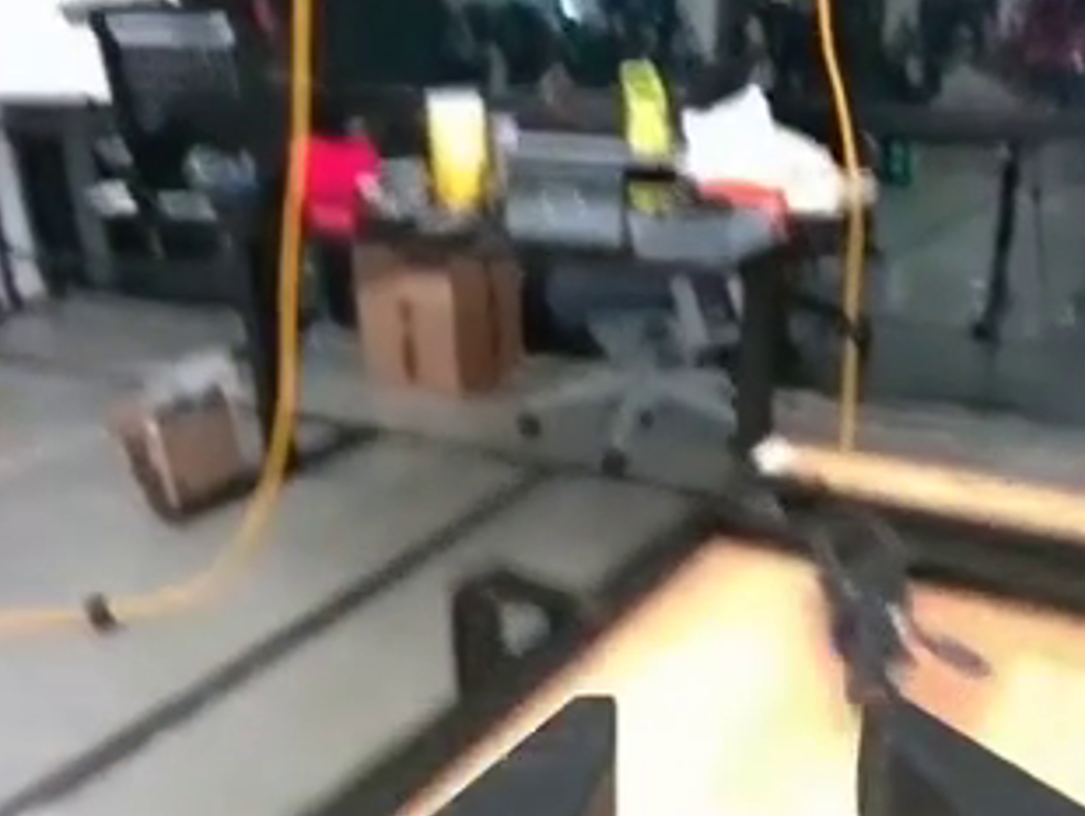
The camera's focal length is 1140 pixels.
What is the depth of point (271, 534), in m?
2.951
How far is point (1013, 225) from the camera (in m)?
3.535
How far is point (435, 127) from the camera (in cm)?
235.7
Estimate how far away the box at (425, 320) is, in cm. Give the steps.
Physical size ≈ 57.4 cm
Endpoints: (358, 320), (519, 320)
Size in pixels = 519 − 358 = 161 px
Distance from the camera = focal length × physical size ÷ size in pixels = 1140 × 57.4 ÷ 161 = 406.4 cm
